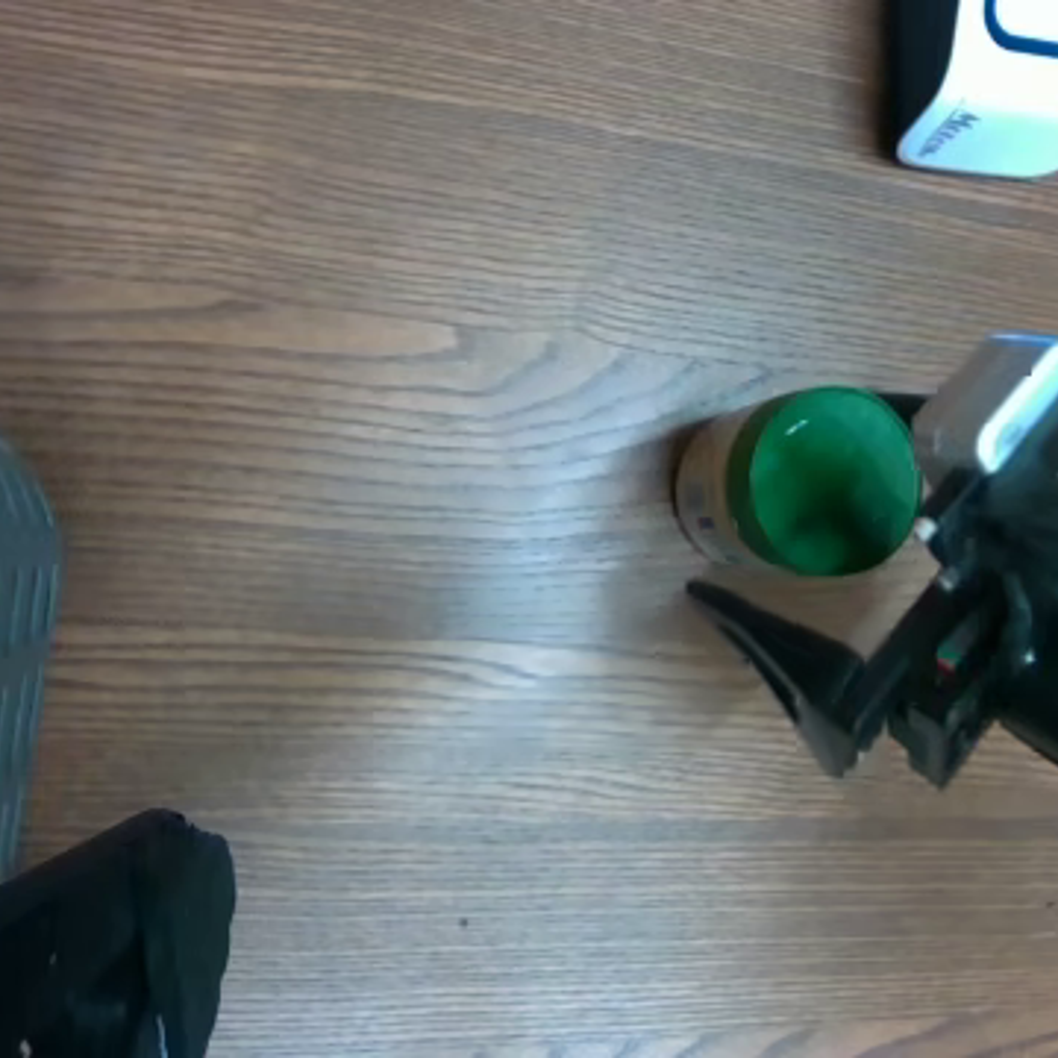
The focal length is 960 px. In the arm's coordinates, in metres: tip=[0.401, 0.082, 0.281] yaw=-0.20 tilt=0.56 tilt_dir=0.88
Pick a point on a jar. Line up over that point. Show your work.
Jar: pixel (809, 483)
Spot straight below the gripper: (441, 635)
Offset right in the image ≈ 0.114 m
Offset up in the image ≈ 0.057 m
Image right, in the arm's axes = (cos(yaw), sin(yaw)) = (cos(-0.20), sin(-0.20)) = (0.980, -0.199)
Image up, in the arm's axes = (-sin(yaw), cos(yaw)) = (0.199, 0.980)
Move = offset right × image right + offset up × image up = 0.114 × (0.980, -0.199) + 0.057 × (0.199, 0.980) = (0.123, 0.033) m
Goal = tip + move = (0.401, 0.082) + (0.123, 0.033) = (0.524, 0.115) m
Distance to move = √(0.123² + 0.033²) = 0.127 m
Lined up before the move (within 0.02 m)? 0.127 ≥ 0.02, so no
